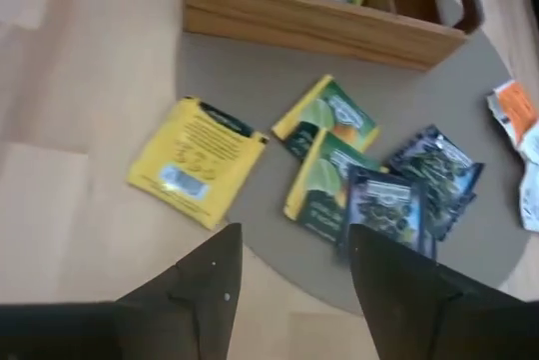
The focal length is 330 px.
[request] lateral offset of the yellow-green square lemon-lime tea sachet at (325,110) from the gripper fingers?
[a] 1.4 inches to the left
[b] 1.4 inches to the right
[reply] [b] 1.4 inches to the right
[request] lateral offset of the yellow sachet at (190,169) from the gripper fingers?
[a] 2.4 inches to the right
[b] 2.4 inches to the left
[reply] [b] 2.4 inches to the left
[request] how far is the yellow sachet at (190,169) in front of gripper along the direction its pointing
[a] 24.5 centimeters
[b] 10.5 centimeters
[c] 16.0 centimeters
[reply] [b] 10.5 centimeters
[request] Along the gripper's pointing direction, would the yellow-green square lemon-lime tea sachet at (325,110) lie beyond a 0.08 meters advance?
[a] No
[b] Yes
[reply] [b] Yes
